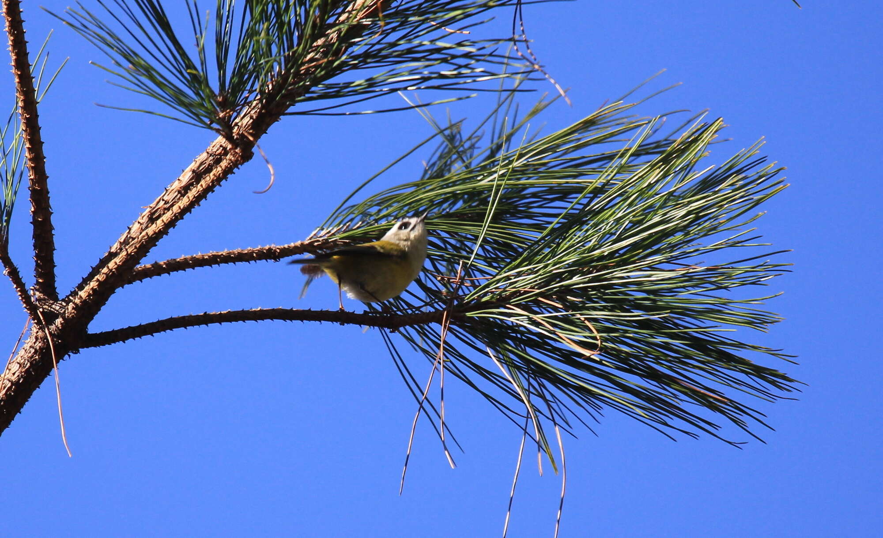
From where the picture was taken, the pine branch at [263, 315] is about 71.7 cm away.
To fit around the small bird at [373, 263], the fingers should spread 4.3 cm.
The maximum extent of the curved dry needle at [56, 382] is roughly 8.4 cm.
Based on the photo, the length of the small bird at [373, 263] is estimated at 9.6 cm.
